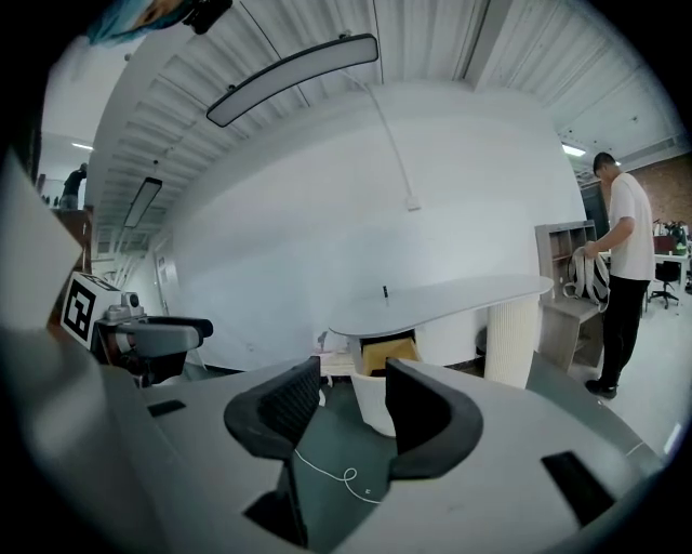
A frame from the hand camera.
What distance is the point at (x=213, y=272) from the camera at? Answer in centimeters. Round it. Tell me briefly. From where the picture was taken, the point at (x=213, y=272) is about 144 cm away.
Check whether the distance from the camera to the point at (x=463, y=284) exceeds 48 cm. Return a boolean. True
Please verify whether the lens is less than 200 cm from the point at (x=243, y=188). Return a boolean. True
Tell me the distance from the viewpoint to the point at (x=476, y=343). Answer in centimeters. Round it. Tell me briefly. The depth of the point at (x=476, y=343) is 99 cm.
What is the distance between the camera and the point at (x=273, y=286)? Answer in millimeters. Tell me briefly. The point at (x=273, y=286) lies at roughly 1292 mm from the camera.
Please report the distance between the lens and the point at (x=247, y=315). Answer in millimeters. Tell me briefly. The distance between the lens and the point at (x=247, y=315) is 1386 mm.
